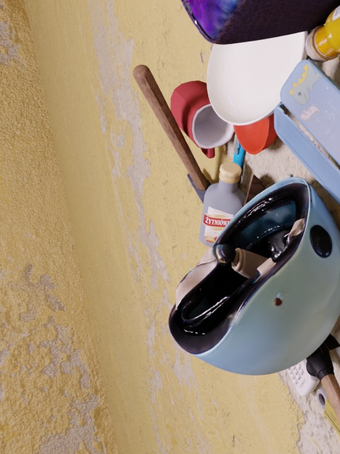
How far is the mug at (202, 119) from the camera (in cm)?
105.3
